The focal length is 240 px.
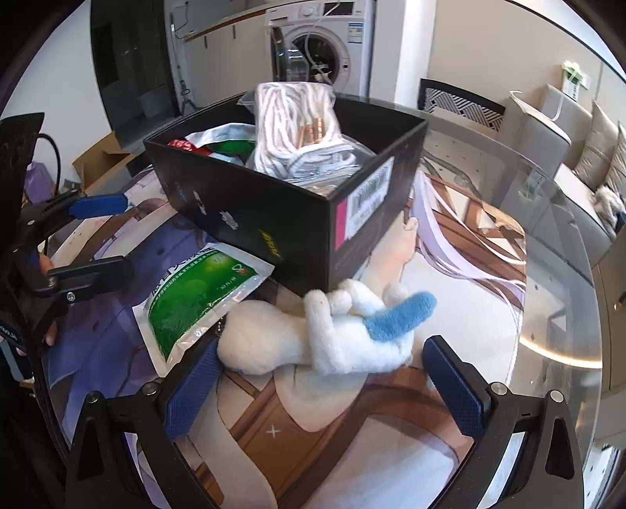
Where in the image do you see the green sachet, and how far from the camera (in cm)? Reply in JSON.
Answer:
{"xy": [200, 298], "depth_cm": 10.8}

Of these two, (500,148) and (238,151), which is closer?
(238,151)

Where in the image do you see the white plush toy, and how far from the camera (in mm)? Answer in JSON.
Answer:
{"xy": [325, 333], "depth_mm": 90}

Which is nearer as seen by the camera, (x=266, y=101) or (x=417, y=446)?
(x=417, y=446)

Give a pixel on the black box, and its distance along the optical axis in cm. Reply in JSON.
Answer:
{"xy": [290, 219], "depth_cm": 8.8}

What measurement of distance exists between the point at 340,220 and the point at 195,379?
8.1cm

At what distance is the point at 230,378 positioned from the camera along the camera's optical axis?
4.19 inches

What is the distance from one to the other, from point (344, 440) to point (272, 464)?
3.6cm

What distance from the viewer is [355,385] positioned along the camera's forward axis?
10.6 centimetres

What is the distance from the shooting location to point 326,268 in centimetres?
9.7

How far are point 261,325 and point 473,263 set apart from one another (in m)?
0.15

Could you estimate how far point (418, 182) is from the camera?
0.20m

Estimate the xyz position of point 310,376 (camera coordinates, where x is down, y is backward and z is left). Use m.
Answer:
(0.051, -0.109, 0.007)

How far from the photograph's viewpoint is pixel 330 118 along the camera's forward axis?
4.51 inches

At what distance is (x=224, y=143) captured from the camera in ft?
0.45

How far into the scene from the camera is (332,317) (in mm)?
96

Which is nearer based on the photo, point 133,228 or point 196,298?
point 196,298

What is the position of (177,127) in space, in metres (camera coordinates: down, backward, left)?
(-0.118, -0.143, 0.120)

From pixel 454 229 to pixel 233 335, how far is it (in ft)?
0.56

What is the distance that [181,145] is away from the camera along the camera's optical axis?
0.426 ft
